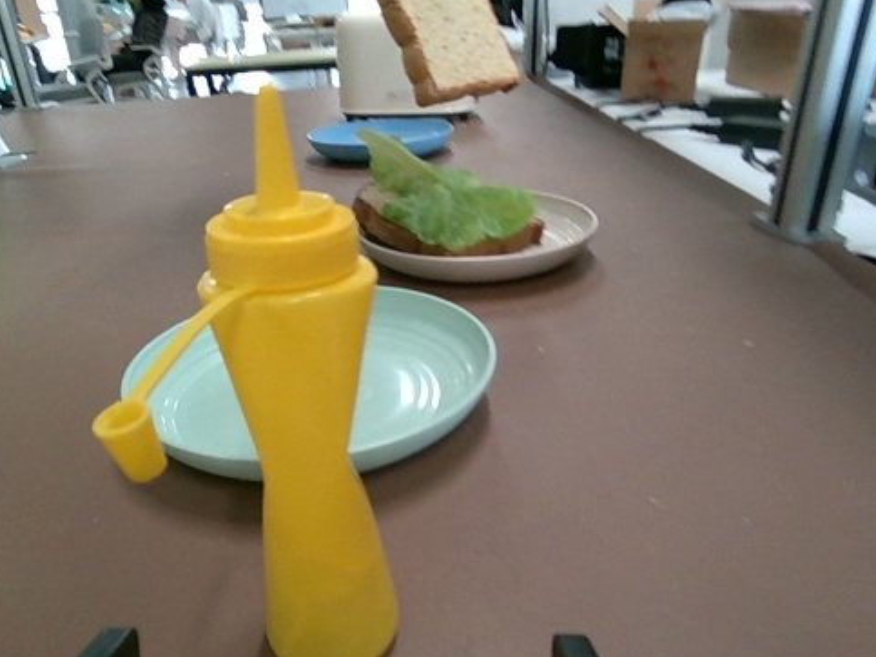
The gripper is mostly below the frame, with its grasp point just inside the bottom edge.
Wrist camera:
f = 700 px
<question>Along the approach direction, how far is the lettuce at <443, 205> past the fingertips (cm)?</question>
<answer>About 40.0 centimetres along the axis.</answer>
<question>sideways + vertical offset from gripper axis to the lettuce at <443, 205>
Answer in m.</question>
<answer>It's 0.050 metres right and 0.158 metres up in the gripper's frame.</answer>
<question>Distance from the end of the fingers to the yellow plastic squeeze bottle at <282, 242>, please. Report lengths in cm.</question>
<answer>Close to 9.7 centimetres.</answer>
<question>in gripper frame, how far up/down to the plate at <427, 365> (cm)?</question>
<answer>The up/down offset of the plate at <427, 365> from the tool axis, in the gripper's frame, is 4.6 centimetres up.</answer>
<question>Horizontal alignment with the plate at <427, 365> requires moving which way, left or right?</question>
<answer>Right, that's it.</answer>
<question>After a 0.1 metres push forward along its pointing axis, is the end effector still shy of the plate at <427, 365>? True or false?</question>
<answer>true</answer>
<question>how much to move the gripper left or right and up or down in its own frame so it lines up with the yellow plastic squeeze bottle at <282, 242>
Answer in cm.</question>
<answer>You'd move 1.7 centimetres left and 9.4 centimetres up.</answer>
